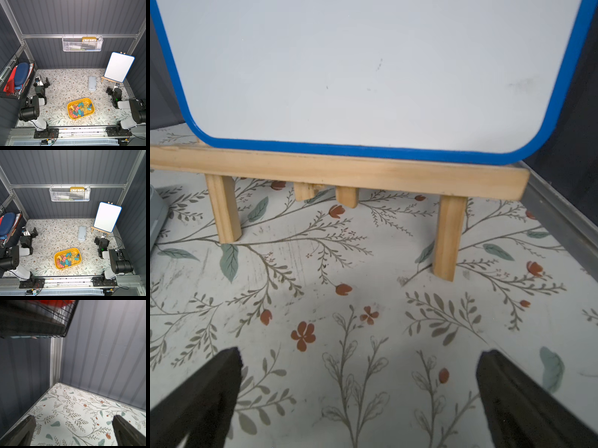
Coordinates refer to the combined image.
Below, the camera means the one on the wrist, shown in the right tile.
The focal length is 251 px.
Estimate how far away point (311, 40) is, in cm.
12.4
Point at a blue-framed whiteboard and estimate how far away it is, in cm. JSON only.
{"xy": [363, 70], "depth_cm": 12.6}
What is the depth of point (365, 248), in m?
0.209
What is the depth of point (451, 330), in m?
0.166
